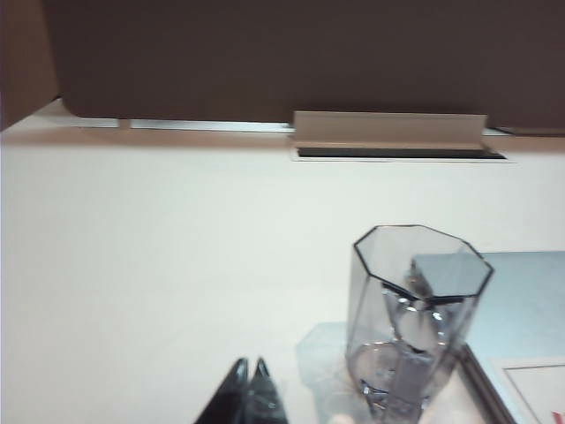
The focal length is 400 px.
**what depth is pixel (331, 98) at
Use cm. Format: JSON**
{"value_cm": 78.2}

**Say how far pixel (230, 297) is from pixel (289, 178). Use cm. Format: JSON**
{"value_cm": 28.4}

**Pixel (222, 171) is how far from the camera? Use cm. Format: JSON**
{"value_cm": 62.0}

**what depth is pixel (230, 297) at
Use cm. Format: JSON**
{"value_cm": 36.0}

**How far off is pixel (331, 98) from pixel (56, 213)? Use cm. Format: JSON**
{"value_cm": 51.9}

